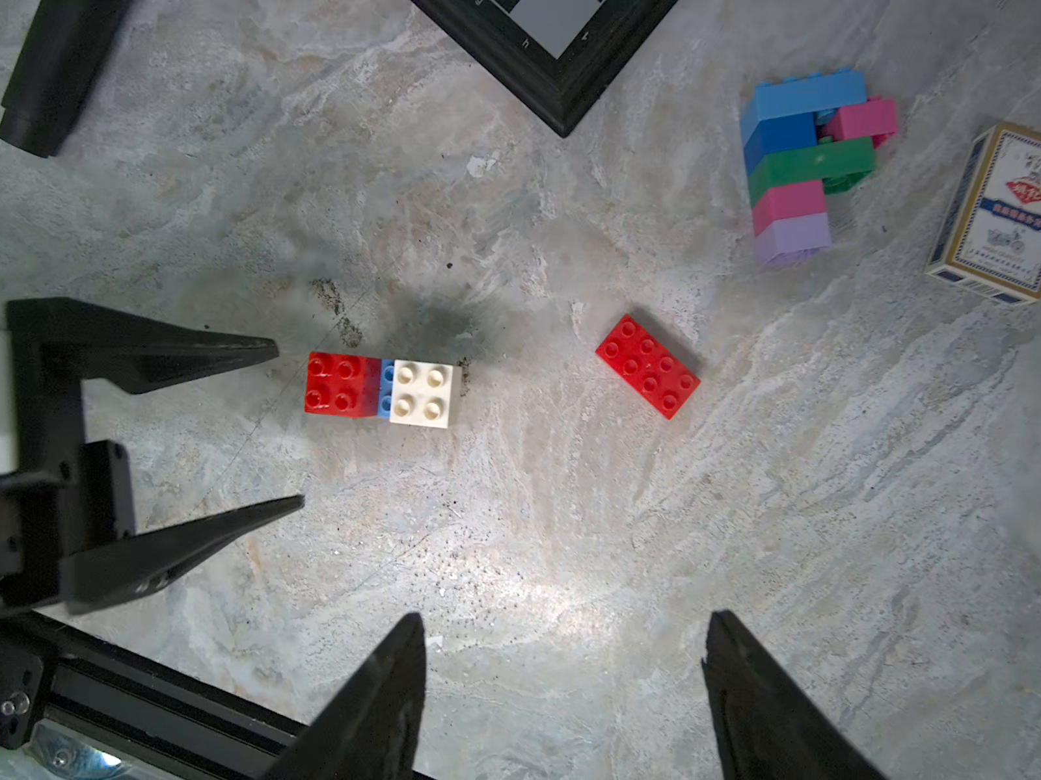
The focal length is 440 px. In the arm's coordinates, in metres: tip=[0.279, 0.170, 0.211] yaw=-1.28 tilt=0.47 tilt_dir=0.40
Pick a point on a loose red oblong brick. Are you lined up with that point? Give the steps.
Loose red oblong brick: at (647, 367)
Going straight down, the gripper lands at: (577, 466)
Gap right in the image ≈ 0.045 m
Gap up in the image ≈ 0.063 m
Image right, in the arm's axes = (cos(yaw), sin(yaw)) = (cos(-1.28), sin(-1.28)) = (0.287, -0.958)
Image up, in the arm's axes = (-sin(yaw), cos(yaw)) = (0.958, 0.287)
Move = gap right × image right + gap up × image up = 0.045 × (0.287, -0.958) + 0.063 × (0.958, 0.287) = (0.073, -0.025) m
Goal = tip + move = (0.279, 0.170) + (0.073, -0.025) = (0.352, 0.145) m
Distance to move = √(0.073² + (-0.025)²) = 0.077 m
Lined up (within 0.02 m)? 0.077 ≥ 0.02, so no
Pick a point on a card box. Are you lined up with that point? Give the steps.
Card box: at (1006, 214)
Going straight down, the gripper lands at: (577, 466)
Gap right in the image ≈ 0.260 m
Gap up in the image ≈ 0.152 m
Image right, in the arm's axes = (cos(yaw), sin(yaw)) = (cos(-1.28), sin(-1.28)) = (0.287, -0.958)
Image up, in the arm's axes = (-sin(yaw), cos(yaw)) = (0.958, 0.287)
Move = gap right × image right + gap up × image up = 0.260 × (0.287, -0.958) + 0.152 × (0.958, 0.287) = (0.220, -0.205) m
Goal = tip + move = (0.279, 0.170) + (0.220, -0.205) = (0.499, -0.035) m
Distance to move = √(0.220² + (-0.205)²) = 0.301 m
Lined up (within 0.02 m)? 0.301 ≥ 0.02, so no
